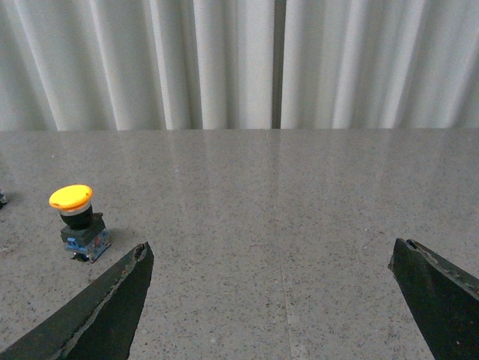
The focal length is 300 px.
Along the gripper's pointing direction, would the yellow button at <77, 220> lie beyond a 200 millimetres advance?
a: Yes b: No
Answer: b
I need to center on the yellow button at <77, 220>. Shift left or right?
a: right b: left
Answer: b
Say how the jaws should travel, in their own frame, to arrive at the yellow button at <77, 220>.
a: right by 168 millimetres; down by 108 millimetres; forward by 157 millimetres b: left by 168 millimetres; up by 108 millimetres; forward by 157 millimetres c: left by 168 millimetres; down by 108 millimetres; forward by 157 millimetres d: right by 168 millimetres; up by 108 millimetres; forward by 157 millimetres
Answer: c
